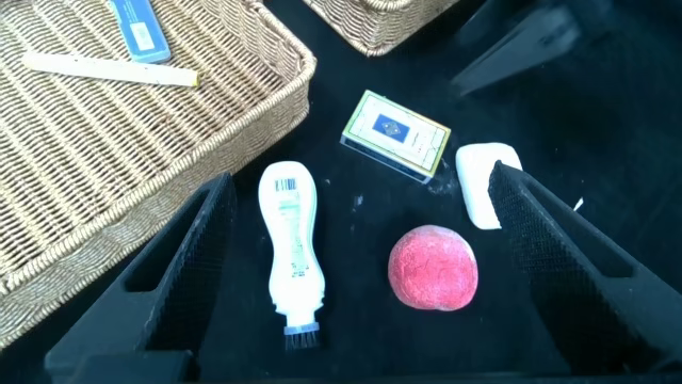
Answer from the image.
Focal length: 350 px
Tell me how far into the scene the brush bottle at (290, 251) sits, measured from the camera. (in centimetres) Approximately 26.5 cm.
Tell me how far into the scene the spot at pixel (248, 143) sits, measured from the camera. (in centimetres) Approximately 29.8 cm.
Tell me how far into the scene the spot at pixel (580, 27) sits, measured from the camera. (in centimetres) Approximately 21.1 cm.
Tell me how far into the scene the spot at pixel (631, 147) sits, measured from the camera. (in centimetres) Approximately 39.8 cm.
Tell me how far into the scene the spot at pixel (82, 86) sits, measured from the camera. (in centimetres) Approximately 32.1 cm.
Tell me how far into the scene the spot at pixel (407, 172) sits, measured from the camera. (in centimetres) Approximately 34.0 cm.
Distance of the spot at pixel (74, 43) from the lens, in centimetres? It's roughly 33.5 cm from the lens.
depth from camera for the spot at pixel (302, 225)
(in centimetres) 27.5 cm or so.
